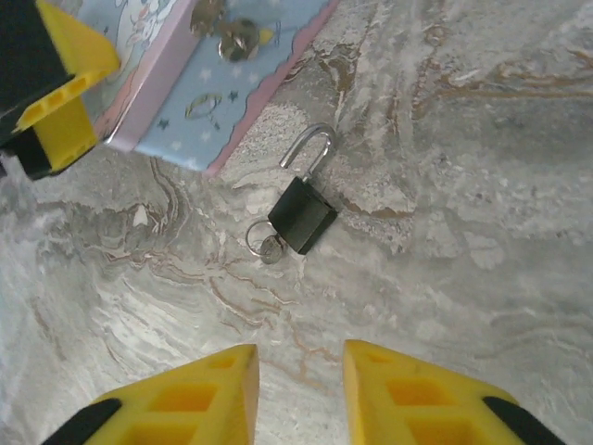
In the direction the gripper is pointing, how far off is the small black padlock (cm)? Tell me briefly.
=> Approx. 9.8 centimeters.
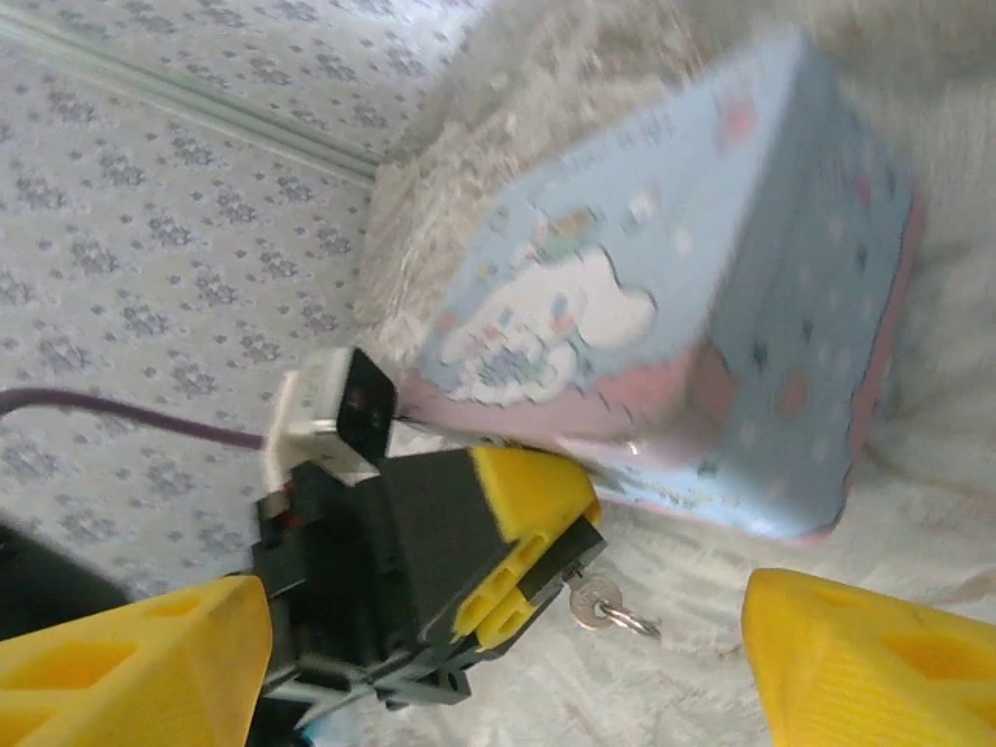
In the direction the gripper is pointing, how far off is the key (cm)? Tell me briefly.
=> Approx. 7.6 centimeters.
